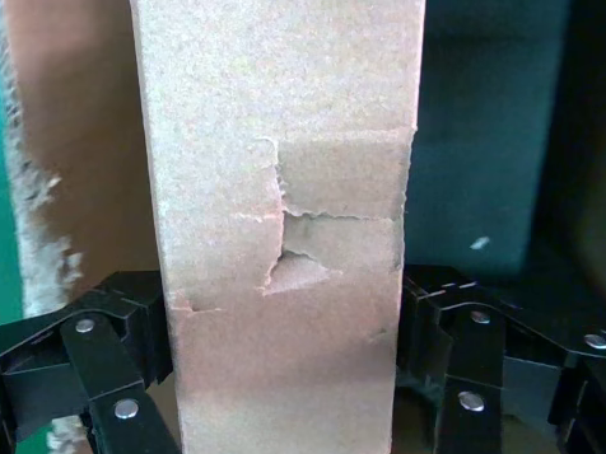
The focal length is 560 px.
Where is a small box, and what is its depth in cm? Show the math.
Position in the image: (285, 235)
Opposite edges: (157, 238), (403, 214)
Size in the image = sqrt((403 - 157)**2 + (238 - 214)**2) = 247 px
Actual size ~ 5.5 cm
Depth = focal length * actual size / size in the image = 560 * 5.5 / 247 = 12.5 cm
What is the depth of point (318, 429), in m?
0.145
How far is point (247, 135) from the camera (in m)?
0.117
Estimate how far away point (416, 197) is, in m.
0.392
